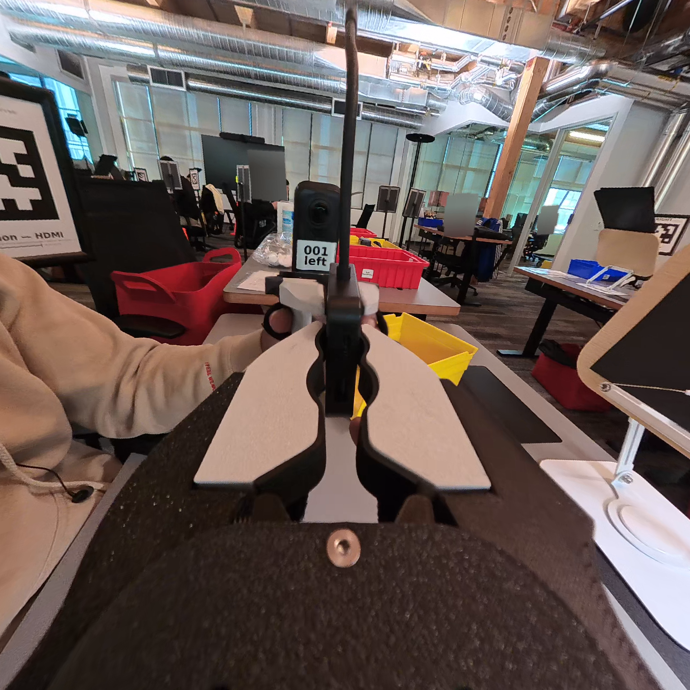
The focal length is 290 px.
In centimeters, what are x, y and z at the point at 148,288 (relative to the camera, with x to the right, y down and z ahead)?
(-56.5, -16.3, 83.2)

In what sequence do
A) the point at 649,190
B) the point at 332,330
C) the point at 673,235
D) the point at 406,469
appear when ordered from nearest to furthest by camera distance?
the point at 406,469, the point at 332,330, the point at 649,190, the point at 673,235

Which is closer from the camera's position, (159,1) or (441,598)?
(441,598)

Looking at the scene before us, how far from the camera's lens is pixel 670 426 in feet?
1.001

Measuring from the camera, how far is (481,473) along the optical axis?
6.6 cm

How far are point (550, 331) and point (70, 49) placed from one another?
7.824 metres

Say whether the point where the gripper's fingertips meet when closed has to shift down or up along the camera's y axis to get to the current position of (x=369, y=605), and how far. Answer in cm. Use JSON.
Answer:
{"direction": "down", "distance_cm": 4.7}

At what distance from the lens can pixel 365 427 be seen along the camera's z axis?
0.253 ft

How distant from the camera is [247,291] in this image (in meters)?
0.857

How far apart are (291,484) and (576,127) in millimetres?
6701

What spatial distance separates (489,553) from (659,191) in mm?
5793

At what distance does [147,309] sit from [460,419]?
1.027 metres

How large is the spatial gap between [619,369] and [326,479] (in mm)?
414

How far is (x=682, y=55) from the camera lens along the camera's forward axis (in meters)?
3.136

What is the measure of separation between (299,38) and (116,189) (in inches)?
206.36

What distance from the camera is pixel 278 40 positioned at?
13.983 feet

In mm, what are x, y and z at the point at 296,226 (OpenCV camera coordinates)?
(-46, -112, 274)

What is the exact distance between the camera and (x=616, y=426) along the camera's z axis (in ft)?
5.758

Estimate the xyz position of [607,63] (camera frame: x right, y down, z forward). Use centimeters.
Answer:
(268.3, -287.8, 295.5)

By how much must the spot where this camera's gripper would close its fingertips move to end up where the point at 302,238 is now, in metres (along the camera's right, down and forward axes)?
(-0.040, -0.095, 0.136)

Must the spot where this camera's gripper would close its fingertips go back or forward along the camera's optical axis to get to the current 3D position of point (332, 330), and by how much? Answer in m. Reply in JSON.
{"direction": "back", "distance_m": 0.034}

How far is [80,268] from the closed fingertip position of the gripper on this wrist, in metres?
1.089

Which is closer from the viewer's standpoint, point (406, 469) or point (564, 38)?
point (406, 469)

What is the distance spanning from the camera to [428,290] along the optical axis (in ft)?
3.635

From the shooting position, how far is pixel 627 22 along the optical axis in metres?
3.137

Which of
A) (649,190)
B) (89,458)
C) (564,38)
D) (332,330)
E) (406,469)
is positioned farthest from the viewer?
(564,38)

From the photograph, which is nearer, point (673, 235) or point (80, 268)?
point (80, 268)
